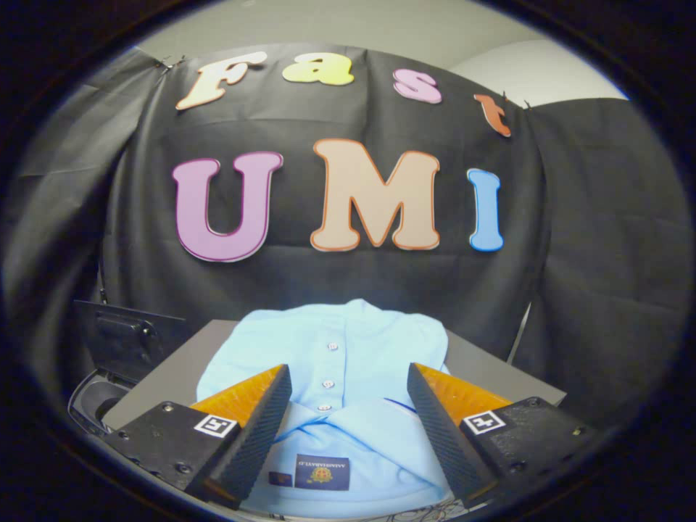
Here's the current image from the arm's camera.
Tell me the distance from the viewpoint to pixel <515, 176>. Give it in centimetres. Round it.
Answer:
About 62 cm
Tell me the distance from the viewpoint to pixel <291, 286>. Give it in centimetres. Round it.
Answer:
About 54 cm
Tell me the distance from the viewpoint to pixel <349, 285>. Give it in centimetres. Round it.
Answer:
About 57 cm
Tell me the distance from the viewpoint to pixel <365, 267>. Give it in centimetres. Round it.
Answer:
About 57 cm
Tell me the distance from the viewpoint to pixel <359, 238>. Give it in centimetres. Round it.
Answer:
About 55 cm
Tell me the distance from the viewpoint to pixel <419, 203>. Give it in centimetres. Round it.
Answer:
About 56 cm
